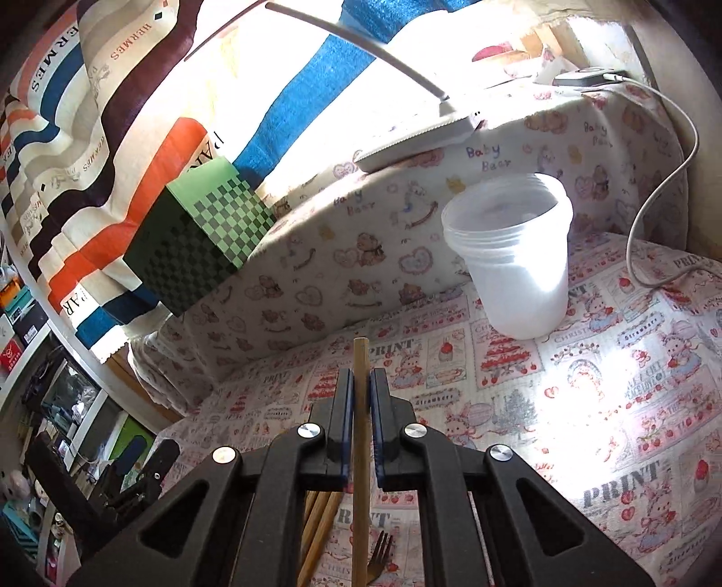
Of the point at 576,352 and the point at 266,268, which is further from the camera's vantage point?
the point at 266,268

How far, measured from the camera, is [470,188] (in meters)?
0.203

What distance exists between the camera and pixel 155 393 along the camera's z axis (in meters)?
0.569

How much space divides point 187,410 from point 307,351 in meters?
0.481

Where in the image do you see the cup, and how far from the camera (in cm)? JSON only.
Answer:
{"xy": [514, 266], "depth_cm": 14.9}

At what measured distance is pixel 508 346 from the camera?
197 millimetres

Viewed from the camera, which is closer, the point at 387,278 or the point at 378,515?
the point at 378,515

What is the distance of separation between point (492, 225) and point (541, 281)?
0.254 ft

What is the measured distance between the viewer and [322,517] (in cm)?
16.1

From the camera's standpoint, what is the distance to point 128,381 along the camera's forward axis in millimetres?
1046

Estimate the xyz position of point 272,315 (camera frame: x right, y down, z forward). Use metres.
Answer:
(-0.117, 0.014, 0.355)

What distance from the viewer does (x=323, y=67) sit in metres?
0.241

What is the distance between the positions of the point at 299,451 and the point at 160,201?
11.83 inches

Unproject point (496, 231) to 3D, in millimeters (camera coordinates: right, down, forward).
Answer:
(76, -41, 139)

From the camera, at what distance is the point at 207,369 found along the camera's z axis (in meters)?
0.458

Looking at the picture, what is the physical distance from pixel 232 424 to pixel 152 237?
267 millimetres

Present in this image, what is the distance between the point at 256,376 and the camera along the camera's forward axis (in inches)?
15.33

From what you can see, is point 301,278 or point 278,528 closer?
point 278,528
